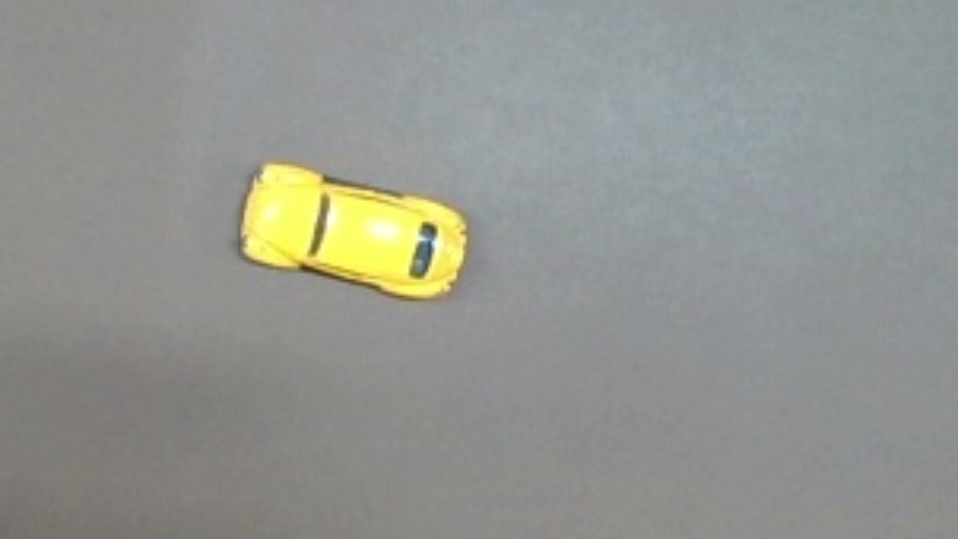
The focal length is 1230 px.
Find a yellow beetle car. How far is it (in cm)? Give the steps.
Position in the image: (356, 236)
Opposite edges: (242, 206), (463, 262)
Size in pixels = √((463 − 242)² + (262 − 206)²) = 228 px
Physical size ≈ 10.5 cm
Distance = focal length × physical size / size in pixels = 1230 × 10.5 / 228 = 56.6 cm
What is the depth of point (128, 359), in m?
0.608
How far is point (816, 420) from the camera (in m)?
0.598
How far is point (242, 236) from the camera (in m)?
0.594
